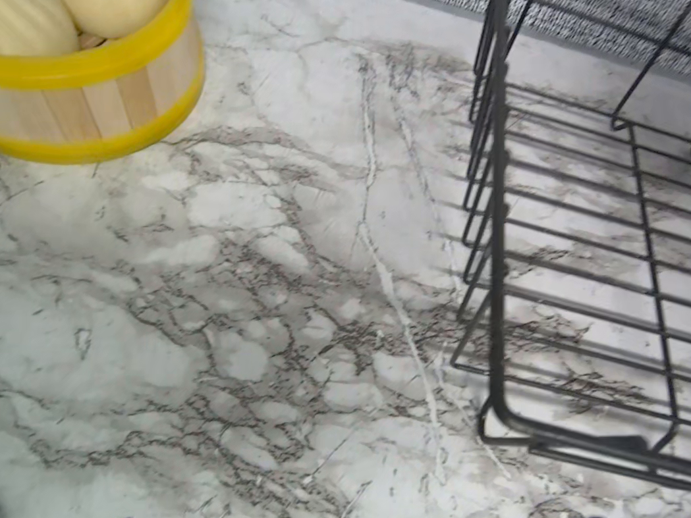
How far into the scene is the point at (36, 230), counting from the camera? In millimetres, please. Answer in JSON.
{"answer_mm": 246}
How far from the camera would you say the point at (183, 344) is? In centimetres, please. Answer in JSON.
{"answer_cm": 23}
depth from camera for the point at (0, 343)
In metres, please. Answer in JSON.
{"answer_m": 0.22}
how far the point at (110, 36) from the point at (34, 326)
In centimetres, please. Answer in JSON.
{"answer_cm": 17}
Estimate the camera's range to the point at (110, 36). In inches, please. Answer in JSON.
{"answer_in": 11}
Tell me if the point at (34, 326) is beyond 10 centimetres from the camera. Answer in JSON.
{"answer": true}
